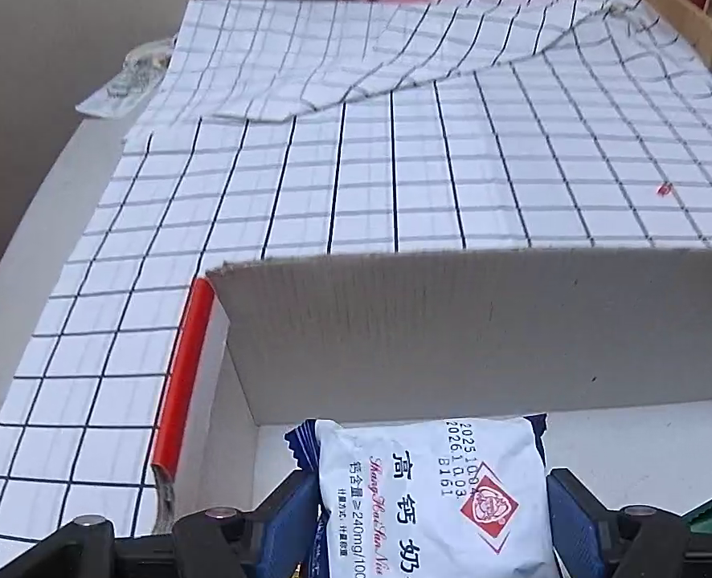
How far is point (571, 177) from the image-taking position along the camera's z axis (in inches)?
18.50

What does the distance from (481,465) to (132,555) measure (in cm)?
8.7

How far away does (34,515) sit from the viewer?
0.921 ft

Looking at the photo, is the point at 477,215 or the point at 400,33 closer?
the point at 477,215

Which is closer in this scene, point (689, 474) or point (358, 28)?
point (689, 474)

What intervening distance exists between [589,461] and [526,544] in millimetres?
172

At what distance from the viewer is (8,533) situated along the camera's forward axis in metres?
0.273

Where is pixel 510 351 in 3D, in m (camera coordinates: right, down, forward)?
(0.072, 0.029, 0.272)

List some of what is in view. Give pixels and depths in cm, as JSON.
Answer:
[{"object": "white biscuit packet", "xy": [436, 518], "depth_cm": 13.4}, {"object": "open cardboard box", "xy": [493, 327], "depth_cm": 26.3}, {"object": "checked tablecloth", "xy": [517, 165], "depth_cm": 48.6}]

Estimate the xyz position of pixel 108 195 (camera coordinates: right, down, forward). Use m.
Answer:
(-0.223, -0.086, 0.504)

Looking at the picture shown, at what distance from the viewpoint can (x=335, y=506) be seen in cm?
13.8

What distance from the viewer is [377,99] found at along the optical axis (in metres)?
0.594

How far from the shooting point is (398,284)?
0.250m

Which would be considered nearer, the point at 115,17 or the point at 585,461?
the point at 585,461

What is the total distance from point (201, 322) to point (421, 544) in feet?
0.448

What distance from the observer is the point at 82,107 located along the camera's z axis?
0.644 m

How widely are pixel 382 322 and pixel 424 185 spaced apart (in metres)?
0.233

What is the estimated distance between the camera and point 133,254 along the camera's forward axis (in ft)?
1.432
